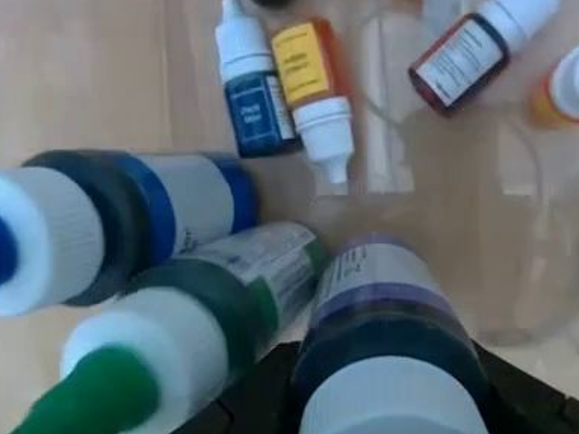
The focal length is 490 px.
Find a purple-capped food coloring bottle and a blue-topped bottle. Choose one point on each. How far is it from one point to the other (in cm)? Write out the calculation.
Purple-capped food coloring bottle: at (393, 386), depth ≈ 6.8 cm
Blue-topped bottle: at (76, 238), depth ≈ 9.1 cm
Gap in the image plane ≈ 6.0 cm
Depth gap = 9.1 - 6.8 = 2.3 cm
Straight-line distance = sqrt(gap in the image plane^2 + depth gap^2) = sqrt(6.0^2 + 2.3^2) = 6.4 cm
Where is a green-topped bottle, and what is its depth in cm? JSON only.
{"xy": [176, 341], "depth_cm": 8.9}
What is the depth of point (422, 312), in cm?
8.3
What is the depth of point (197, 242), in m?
0.128
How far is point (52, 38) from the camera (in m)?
0.173
